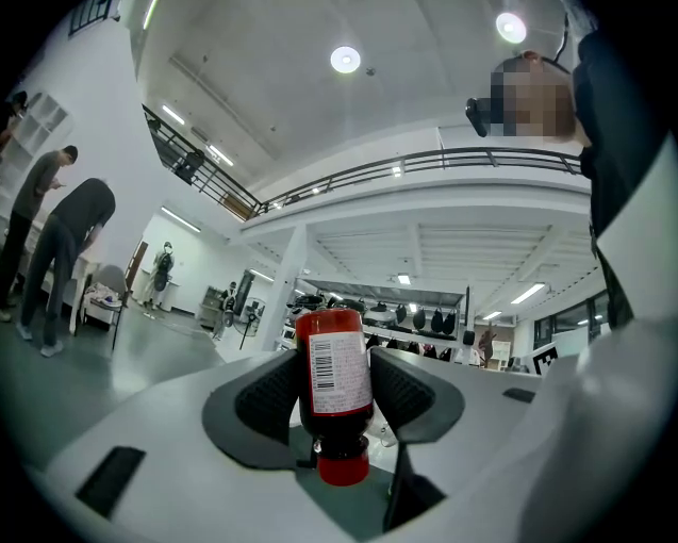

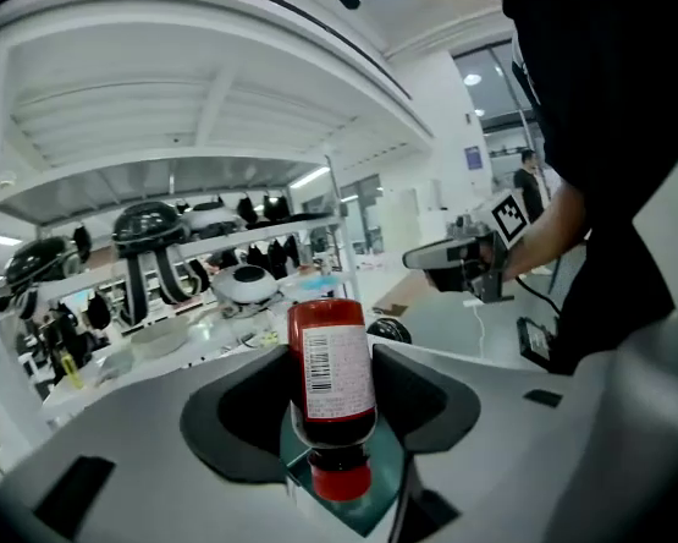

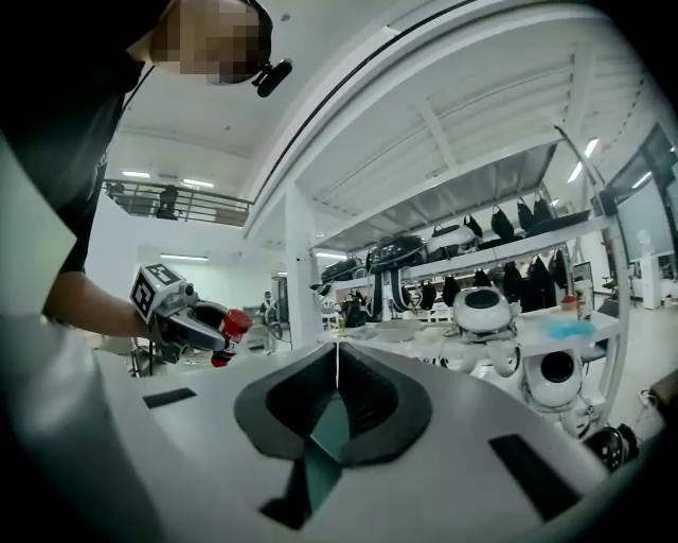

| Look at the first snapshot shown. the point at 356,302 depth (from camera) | 163 cm |
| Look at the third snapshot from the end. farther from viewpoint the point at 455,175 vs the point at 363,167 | The point at 363,167 |
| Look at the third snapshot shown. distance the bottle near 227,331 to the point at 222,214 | 407 cm |
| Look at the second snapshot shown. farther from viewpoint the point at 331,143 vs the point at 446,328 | The point at 331,143 |
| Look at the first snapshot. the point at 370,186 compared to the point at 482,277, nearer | The point at 370,186 |
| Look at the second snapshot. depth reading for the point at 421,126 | 253 cm |
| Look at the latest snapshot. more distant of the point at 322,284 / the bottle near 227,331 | The point at 322,284 |
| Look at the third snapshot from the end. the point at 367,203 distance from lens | 180 cm |
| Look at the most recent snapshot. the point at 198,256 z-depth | 307 cm |
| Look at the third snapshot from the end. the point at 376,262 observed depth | 338 cm |
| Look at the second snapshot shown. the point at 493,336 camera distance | 136 cm |
